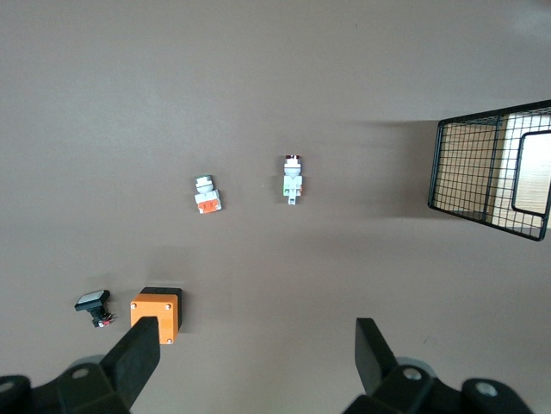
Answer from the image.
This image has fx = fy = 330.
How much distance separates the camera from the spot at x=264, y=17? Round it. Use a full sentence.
Measured from the camera, the spot at x=264, y=17 is 55 cm away.
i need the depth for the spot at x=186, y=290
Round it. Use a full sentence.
The z-distance from the camera to the spot at x=186, y=290 is 63 cm.
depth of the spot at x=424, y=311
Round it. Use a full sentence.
The spot at x=424, y=311 lies at roughly 65 cm from the camera.
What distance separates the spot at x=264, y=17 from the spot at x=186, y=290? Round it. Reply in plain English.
Straight-line distance, the spot at x=264, y=17 to the spot at x=186, y=290: 50 cm.
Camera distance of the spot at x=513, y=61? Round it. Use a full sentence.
From the lens, the spot at x=513, y=61 is about 58 cm away.
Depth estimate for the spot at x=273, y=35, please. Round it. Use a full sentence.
The camera sees the spot at x=273, y=35 at a depth of 56 cm.
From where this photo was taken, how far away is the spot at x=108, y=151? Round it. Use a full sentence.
The depth of the spot at x=108, y=151 is 57 cm.
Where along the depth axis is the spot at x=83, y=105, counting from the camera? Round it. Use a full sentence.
Looking through the camera, the spot at x=83, y=105 is about 56 cm away.
